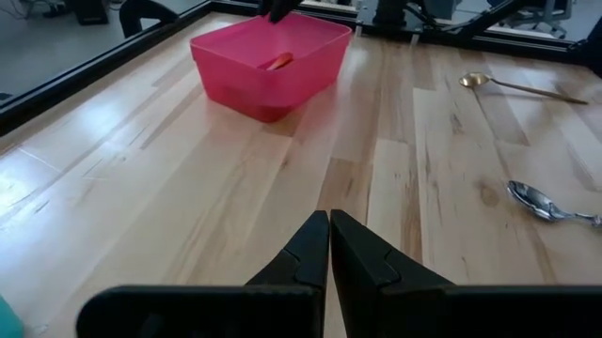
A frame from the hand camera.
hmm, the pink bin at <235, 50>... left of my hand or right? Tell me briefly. Relative to the end effector, the pink bin at <235, 50> falls on the left.
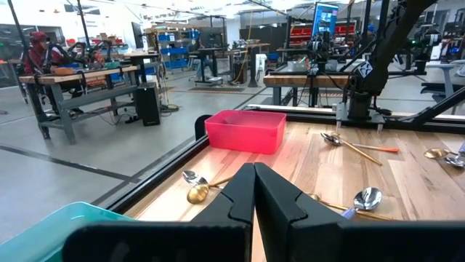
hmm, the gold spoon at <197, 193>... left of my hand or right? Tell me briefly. Relative to the end effector, the gold spoon at <197, 193> falls on the left.
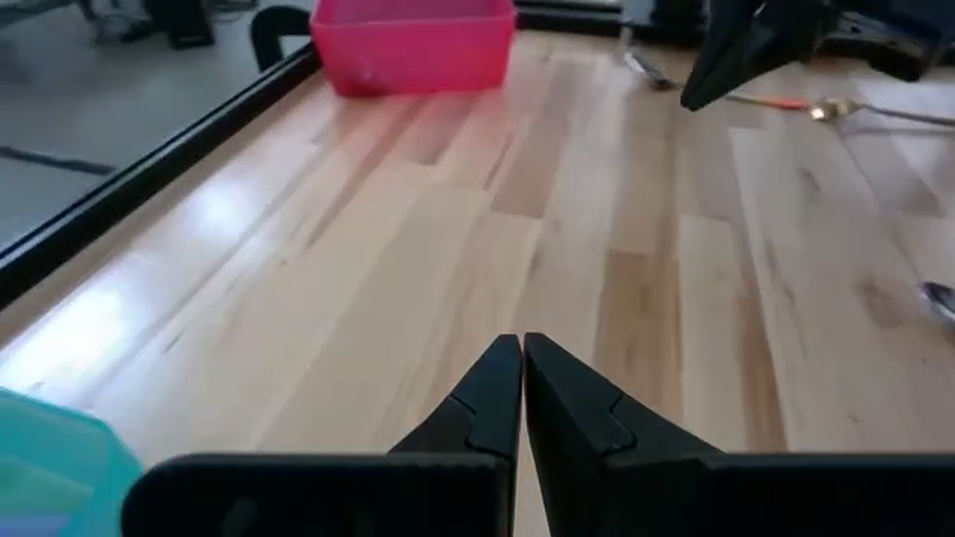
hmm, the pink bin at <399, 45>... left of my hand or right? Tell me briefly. Relative to the end effector, the pink bin at <399, 45> falls on the left.
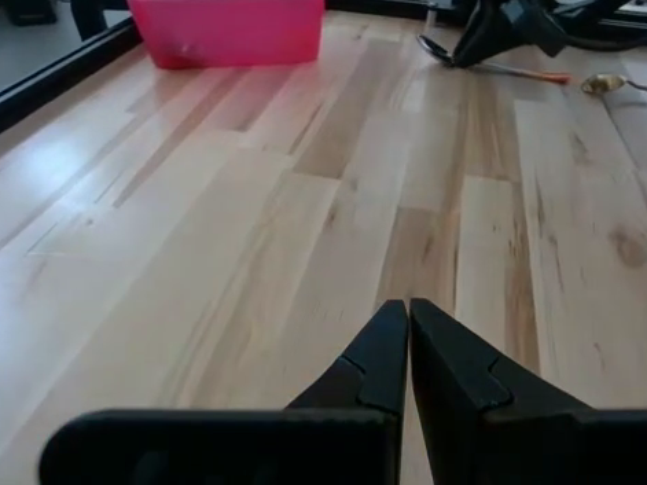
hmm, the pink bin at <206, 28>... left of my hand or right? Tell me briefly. Relative to the end effector, the pink bin at <206, 28> falls on the left.
